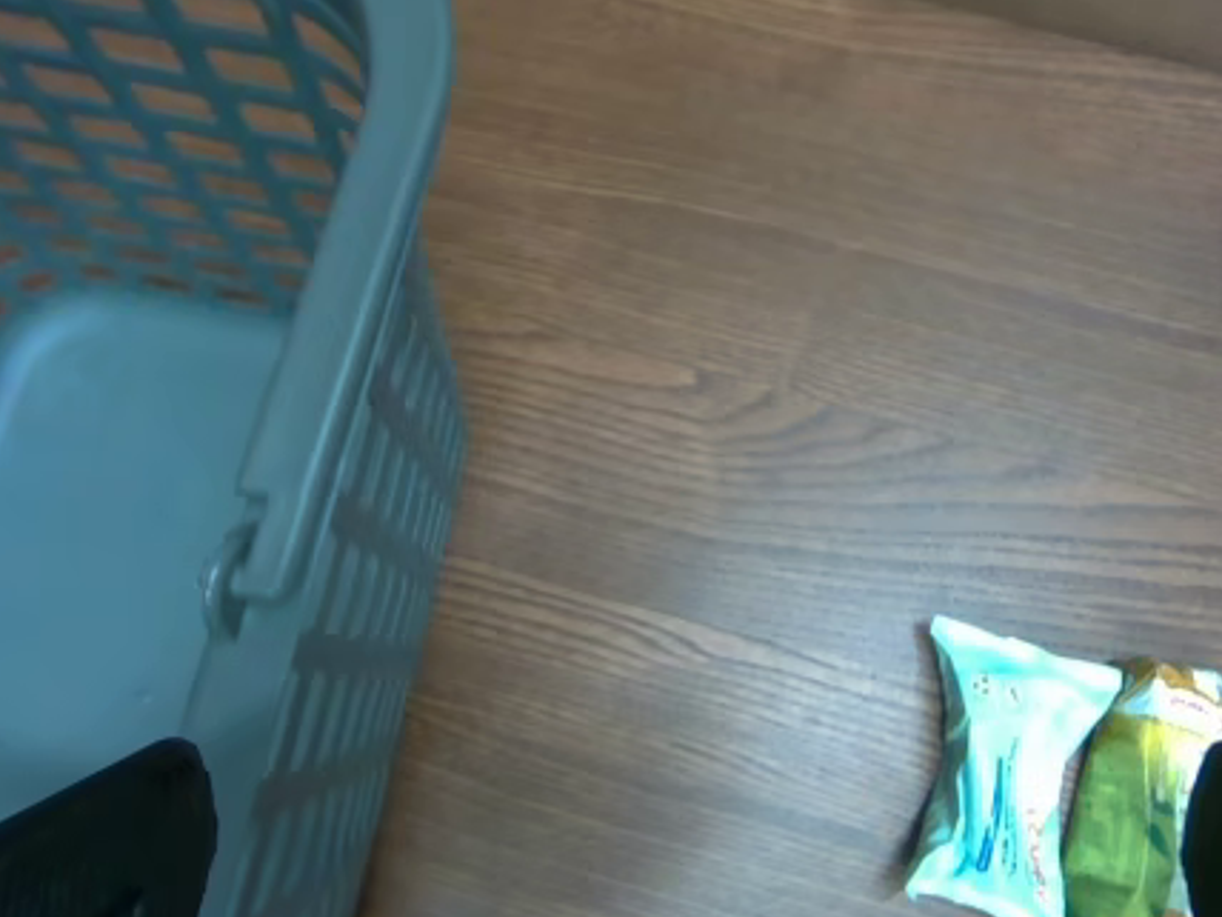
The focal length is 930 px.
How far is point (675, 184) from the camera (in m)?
0.503
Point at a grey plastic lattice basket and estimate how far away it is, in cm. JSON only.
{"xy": [118, 424], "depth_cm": 45.4}
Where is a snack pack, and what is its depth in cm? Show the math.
Location: (1032, 695)
Edge pixels: (976, 907), (1028, 643)
Apparent size = sqrt((1028 - 976)^2 + (907 - 643)^2) = 269 px
Actual size: about 11.7 cm
Depth = focal length * actual size / apparent size = 930 * 11.7 / 269 = 40.4 cm
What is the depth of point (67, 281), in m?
0.449
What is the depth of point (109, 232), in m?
0.405
